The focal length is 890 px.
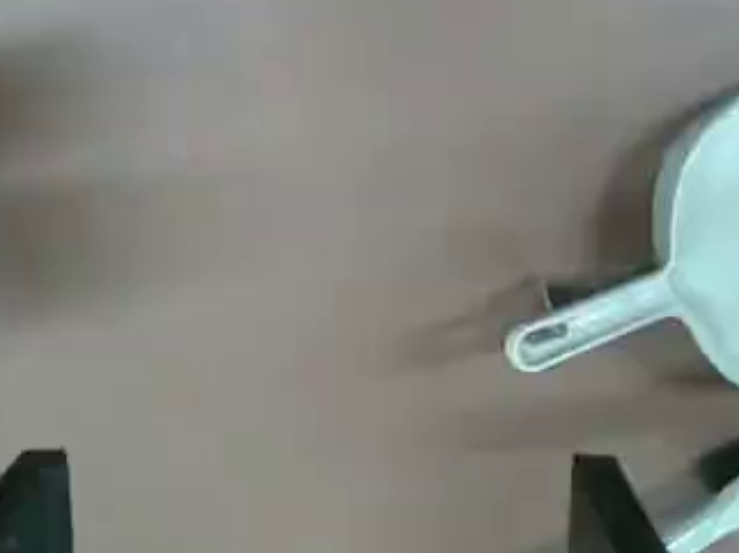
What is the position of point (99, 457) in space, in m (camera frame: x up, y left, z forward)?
(-0.133, 0.200, 0.677)

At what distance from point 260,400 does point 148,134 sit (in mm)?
211

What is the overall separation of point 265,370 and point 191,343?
0.057 m

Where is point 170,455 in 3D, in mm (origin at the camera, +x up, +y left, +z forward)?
(-132, 148, 679)

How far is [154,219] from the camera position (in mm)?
638

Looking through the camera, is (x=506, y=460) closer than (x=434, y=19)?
No

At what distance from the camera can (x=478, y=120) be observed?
631 millimetres

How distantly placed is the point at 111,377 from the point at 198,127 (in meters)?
0.195

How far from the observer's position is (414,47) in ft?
2.025

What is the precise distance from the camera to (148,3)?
0.603 meters

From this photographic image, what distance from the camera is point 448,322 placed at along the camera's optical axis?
665mm

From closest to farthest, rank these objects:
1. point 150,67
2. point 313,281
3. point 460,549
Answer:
point 150,67 → point 313,281 → point 460,549

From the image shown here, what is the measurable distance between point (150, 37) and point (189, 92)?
4.7 centimetres

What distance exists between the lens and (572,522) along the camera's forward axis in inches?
5.71

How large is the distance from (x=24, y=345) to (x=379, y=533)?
30.0 cm

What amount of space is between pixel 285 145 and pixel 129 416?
9.12 inches

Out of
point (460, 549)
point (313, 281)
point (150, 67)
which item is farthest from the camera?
point (460, 549)

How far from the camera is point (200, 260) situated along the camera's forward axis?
646 millimetres

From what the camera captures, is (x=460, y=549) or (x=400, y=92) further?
(x=460, y=549)

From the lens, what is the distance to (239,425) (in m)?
0.676

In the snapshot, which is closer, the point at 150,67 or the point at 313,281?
the point at 150,67

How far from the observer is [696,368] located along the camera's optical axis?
2.239 feet

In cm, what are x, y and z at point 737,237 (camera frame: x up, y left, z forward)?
(2.9, -27.1, 65.2)
